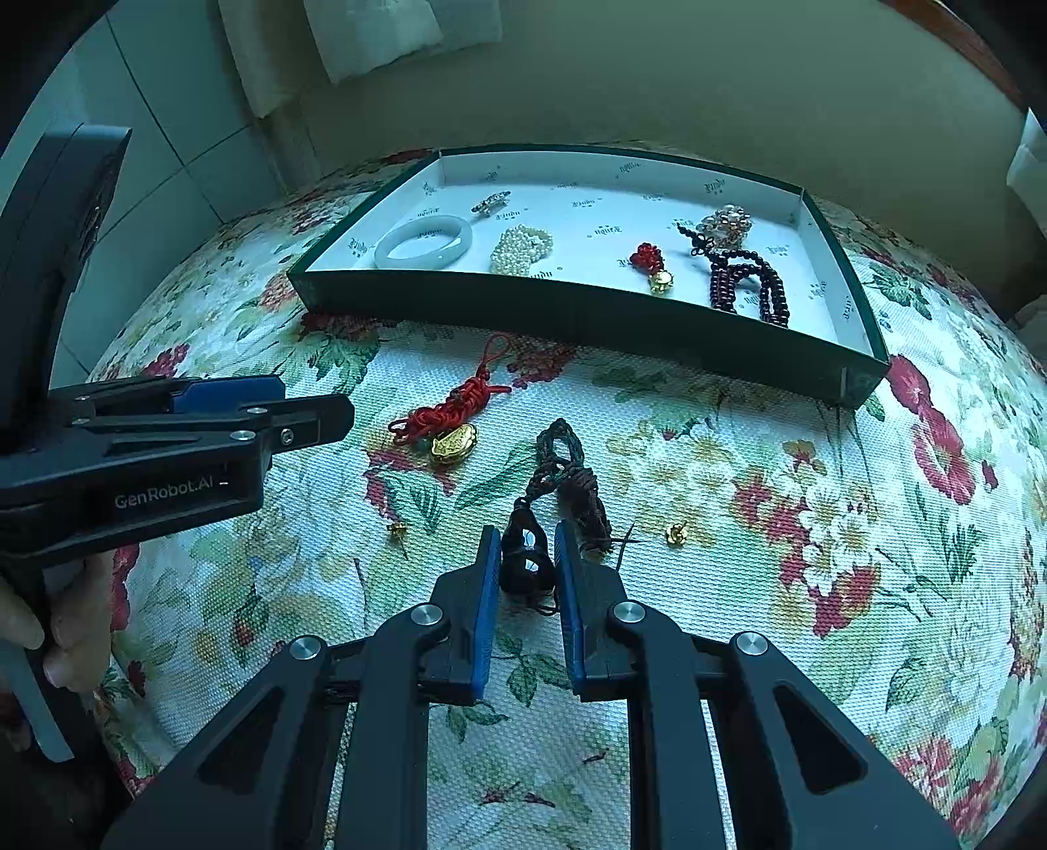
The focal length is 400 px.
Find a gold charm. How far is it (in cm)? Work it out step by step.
Pixel: (452, 446)
Edge pixels: (432, 457), (478, 433)
Span in the image = √((478 − 432)² + (457 − 433)²) = 52 px
True span ≈ 2.0 cm
Distance = focal length × true span ÷ span in the image = 400 × 2.0 ÷ 52 = 15.4 cm
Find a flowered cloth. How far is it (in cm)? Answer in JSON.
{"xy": [856, 592], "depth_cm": 10.9}
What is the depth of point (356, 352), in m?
0.20
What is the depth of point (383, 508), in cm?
15.1
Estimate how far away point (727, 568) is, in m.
0.12
